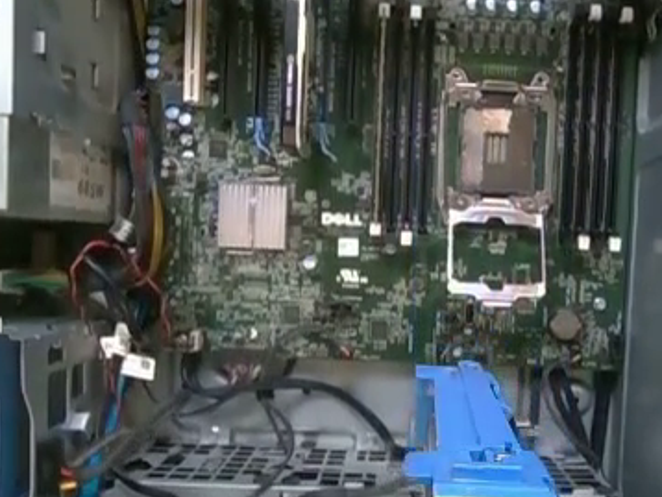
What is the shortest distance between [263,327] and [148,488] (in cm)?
13.1

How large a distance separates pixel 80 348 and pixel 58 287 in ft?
0.13

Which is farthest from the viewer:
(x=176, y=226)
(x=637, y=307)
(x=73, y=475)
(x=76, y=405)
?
(x=176, y=226)

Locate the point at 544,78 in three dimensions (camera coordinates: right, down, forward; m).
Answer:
(0.142, -0.113, 0.484)

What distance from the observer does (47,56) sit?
0.39 m

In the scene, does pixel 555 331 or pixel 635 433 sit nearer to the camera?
pixel 635 433

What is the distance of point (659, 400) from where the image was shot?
1.323 ft

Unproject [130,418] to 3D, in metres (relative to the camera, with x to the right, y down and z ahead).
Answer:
(-0.122, 0.105, 0.459)

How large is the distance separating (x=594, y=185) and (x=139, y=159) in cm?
28.7

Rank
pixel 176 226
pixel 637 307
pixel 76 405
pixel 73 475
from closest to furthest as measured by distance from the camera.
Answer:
1. pixel 73 475
2. pixel 76 405
3. pixel 637 307
4. pixel 176 226

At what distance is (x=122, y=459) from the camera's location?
17.63 inches

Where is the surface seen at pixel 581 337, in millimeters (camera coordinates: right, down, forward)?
(172, 61, 485)

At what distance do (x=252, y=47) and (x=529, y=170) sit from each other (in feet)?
0.66

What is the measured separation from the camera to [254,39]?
1.642 ft

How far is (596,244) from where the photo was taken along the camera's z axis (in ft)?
1.57

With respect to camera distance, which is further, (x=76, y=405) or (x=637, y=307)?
(x=637, y=307)

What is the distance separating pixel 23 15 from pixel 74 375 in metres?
0.19

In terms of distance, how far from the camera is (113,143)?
1.566 feet

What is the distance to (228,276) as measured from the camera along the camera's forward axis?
19.70 inches

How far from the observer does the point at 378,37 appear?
0.49 metres

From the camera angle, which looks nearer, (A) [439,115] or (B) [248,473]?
(B) [248,473]

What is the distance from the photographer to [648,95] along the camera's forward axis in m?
0.47

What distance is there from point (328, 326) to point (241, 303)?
6.0 cm
